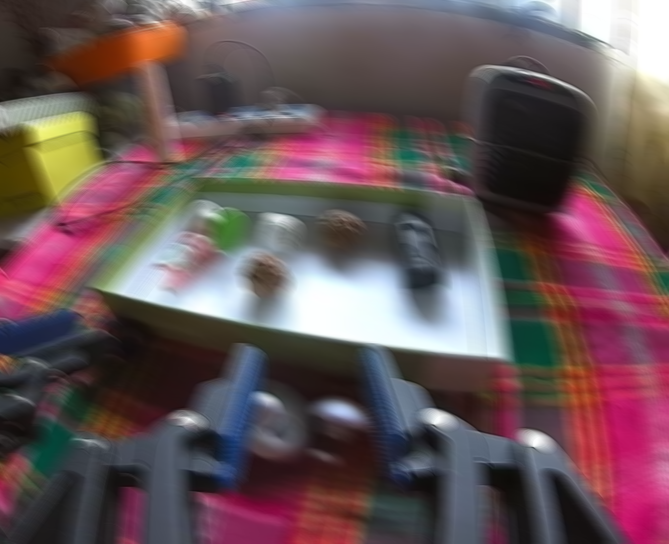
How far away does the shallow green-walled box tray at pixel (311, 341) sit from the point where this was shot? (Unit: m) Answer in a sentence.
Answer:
The camera is 0.155 m from the shallow green-walled box tray at pixel (311, 341).
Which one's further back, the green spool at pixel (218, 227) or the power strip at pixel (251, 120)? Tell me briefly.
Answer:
The power strip is further away.
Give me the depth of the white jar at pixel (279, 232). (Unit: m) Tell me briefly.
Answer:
Somewhere near 0.233 m.
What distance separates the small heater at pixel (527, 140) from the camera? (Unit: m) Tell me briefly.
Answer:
Roughly 0.245 m from the viewpoint.
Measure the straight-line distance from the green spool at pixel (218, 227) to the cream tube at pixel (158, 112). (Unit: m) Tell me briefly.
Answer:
I'd say 0.252 m.
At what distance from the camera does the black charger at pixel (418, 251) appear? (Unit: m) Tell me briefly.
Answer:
Maybe 0.219 m.
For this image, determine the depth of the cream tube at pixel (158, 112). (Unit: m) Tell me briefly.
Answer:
Approximately 0.355 m.
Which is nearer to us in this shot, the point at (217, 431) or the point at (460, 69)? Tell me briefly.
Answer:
The closer one is the point at (217, 431).
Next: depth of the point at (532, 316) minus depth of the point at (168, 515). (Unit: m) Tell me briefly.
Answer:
The point at (532, 316) is 0.156 m farther back.
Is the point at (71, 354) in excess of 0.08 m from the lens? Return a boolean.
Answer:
True
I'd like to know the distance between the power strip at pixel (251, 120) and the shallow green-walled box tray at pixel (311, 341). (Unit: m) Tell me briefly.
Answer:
Around 0.402 m.
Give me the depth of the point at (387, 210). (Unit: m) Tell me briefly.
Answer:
0.266 m from the camera.
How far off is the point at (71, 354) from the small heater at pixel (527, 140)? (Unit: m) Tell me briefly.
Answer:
Straight line: 0.354 m.
